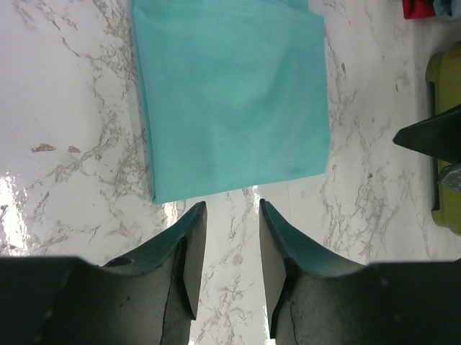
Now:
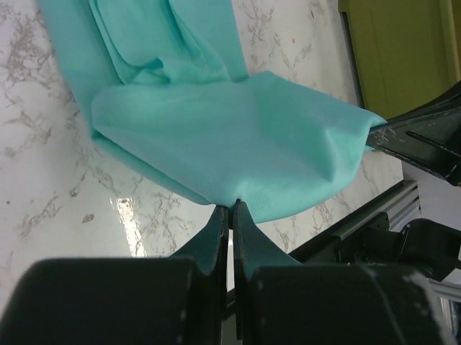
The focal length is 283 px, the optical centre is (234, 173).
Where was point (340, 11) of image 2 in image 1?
[427, 81]
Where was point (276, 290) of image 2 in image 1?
on the gripper
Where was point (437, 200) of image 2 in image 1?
out of view
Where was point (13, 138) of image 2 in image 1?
[111, 248]
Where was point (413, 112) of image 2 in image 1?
moved
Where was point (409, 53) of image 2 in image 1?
out of view
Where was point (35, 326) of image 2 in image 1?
on the gripper
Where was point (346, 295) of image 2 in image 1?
on the gripper
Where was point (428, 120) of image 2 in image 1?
out of view
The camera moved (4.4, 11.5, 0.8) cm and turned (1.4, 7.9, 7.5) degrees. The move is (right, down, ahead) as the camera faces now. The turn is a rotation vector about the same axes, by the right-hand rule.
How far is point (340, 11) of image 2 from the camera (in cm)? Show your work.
Same point in image 1: (427, 81)
Lens distortion: small
Without the rotation = (427, 81) rotated by (-1.4, -7.9, -7.5) degrees = (362, 75)
Shift in y = 75 - 11 = 64 px
Pixels from centre = 75 - 173 = -98 px
Depth = (focal length · move down - pixels from centre · move ahead) / shift = (283 · 11.5 - (-98) · 0.8) / 64 = (3254.5 - (-78.4)) / 64 = 3332.9 / 64 = 52.1 cm
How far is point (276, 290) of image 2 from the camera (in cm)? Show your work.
Same point in image 1: it moves with the camera, so can't triangulate
Estimated depth ≈ 3.2 cm
